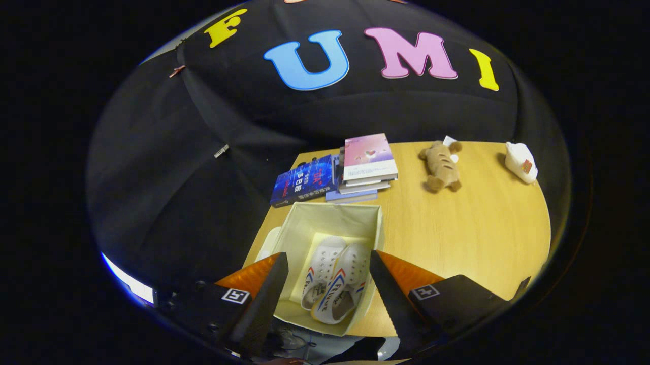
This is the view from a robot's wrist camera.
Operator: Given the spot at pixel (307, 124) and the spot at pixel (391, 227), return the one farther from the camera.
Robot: The spot at pixel (307, 124).
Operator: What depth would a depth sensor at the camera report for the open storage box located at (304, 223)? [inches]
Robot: 16.5 inches.
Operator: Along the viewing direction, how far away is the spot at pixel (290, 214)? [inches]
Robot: 14.1 inches.
